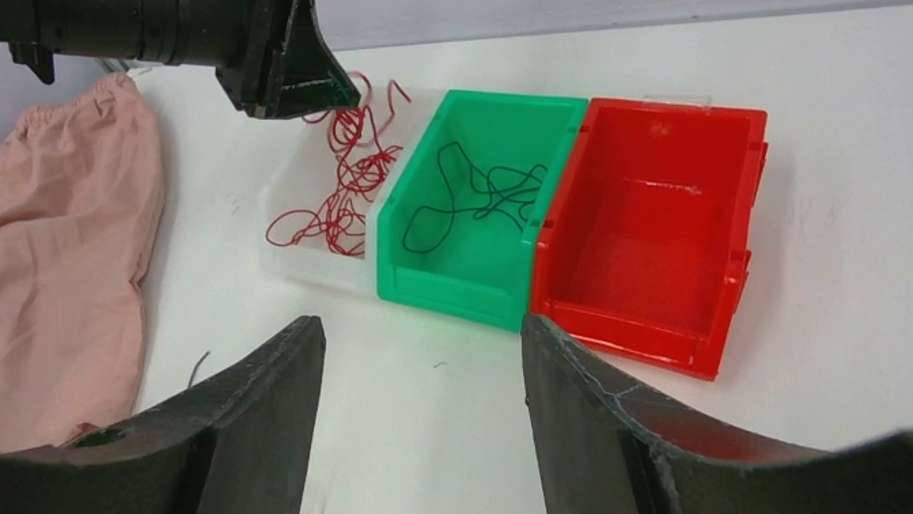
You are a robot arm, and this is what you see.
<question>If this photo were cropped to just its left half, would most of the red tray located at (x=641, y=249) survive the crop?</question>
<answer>no</answer>
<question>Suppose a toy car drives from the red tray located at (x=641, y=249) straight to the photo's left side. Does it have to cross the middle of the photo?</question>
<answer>yes</answer>
